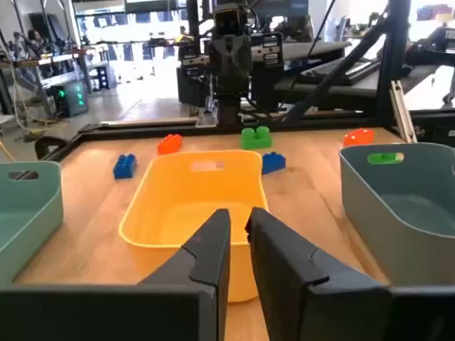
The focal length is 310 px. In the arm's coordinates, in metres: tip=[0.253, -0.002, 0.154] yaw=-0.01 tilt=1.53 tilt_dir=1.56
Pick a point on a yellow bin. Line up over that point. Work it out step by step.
Yellow bin: pixel (194, 183)
Where the gripper would land: below the picture
Error right in the picture ≈ -0.041 m
Error up in the picture ≈ 0.300 m
Picture right, in the arm's axes = (cos(yaw), sin(yaw)) = (cos(-0.01), sin(-0.01)) = (1.000, -0.010)
Picture up, in the arm's axes = (-sin(yaw), cos(yaw)) = (0.010, 1.000)
Move = error right × picture right + error up × picture up = -0.041 × (1.000, -0.010) + 0.300 × (0.010, 1.000) = (-0.038, 0.300) m
New position = tip + move = (0.253, -0.002) + (-0.038, 0.300) = (0.215, 0.298) m
Distance to move = √((-0.038)² + 0.300²) = 0.302 m
Lined up before moving (within 0.02 m)? 0.302 ≥ 0.02, so no
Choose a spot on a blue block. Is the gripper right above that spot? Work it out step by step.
Blue block: pixel (275, 161)
Where the gripper would land: below the picture
Error right in the picture ≈ 0.093 m
Error up in the picture ≈ 0.411 m
Picture right, in the arm's axes = (cos(yaw), sin(yaw)) = (cos(-0.01), sin(-0.01)) = (1.000, -0.010)
Picture up, in the arm's axes = (-sin(yaw), cos(yaw)) = (0.010, 1.000)
Move = error right × picture right + error up × picture up = 0.093 × (1.000, -0.010) + 0.411 × (0.010, 1.000) = (0.097, 0.410) m
New position = tip + move = (0.253, -0.002) + (0.097, 0.410) = (0.350, 0.408) m
Distance to move = √(0.097² + 0.410²) = 0.421 m
Lined up (within 0.02 m)? 0.421 ≥ 0.02, so no
